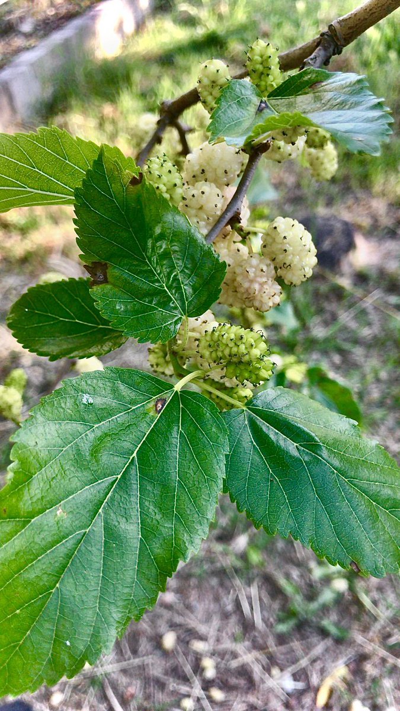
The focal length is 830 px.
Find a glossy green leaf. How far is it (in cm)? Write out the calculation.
Pixel: (142, 253)
Endpoints: (94, 162), (181, 321)
Span in the image = sqrt((181 - 94)**2 + (321 - 162)**2) = 181 px
True span ~ 5.0 cm
Distance from the camera = focal length * true span / span in the image = 830 * 5.0 / 181 = 22.9 cm
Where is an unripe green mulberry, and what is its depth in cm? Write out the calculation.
Pixel: (236, 352)
Endpoints: (201, 337), (272, 368)
Span in the image = sqrt((272 - 201)**2 + (368 - 337)**2) = 77 px
True span ~ 2.2 cm
Distance from the camera = focal length * true span / span in the image = 830 * 2.2 / 77 = 23.7 cm
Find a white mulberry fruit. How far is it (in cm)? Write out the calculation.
Pixel: (290, 249)
Endpoints: (276, 217), (303, 281)
Span in the image = sqrt((303 - 276)**2 + (281 - 217)**2) = 69 px
True span ~ 2.1 cm
Distance from the camera = focal length * true span / span in the image = 830 * 2.1 / 69 = 25.3 cm
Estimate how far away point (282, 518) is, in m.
0.232
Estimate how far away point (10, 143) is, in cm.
22.4
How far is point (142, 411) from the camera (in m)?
0.230
